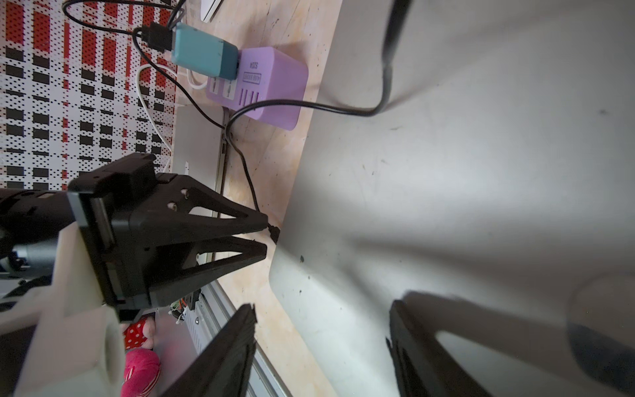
(1) Which direction along each gripper axis, and how far, to get the fingertips on the purple power strip @ (267,85) in cm? Reply in plain English.
Solution: Travel 3.8 centimeters to the left, 8.2 centimeters up and 10.8 centimeters forward.
(2) How far sideways must you move the gripper to be aligned with the teal adapter @ (203,54) in cm? Reply in plain English.
Solution: Roughly 9.5 centimeters to the left.
(3) How far away is the grey laptop @ (446,172) from the hand's fingertips in cm? Reply in plain English.
Solution: roughly 7.6 centimeters
(4) Up or down from the gripper's aim in the wrist cam: how far to the teal adapter @ (203,54) in cm? Reply in plain English.
Solution: A correction of 10.2 centimeters up.
